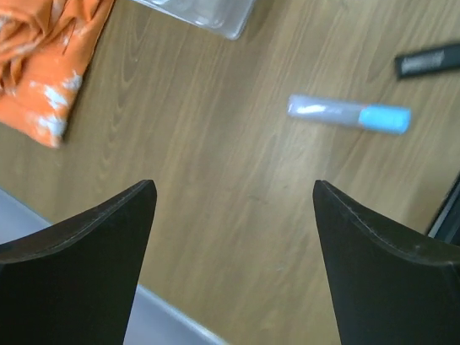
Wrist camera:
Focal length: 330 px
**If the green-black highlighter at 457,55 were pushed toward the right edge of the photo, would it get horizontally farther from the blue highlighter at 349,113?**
yes

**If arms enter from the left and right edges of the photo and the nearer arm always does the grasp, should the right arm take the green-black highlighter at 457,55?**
yes

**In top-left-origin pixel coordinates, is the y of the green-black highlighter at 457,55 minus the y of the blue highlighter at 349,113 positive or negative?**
negative

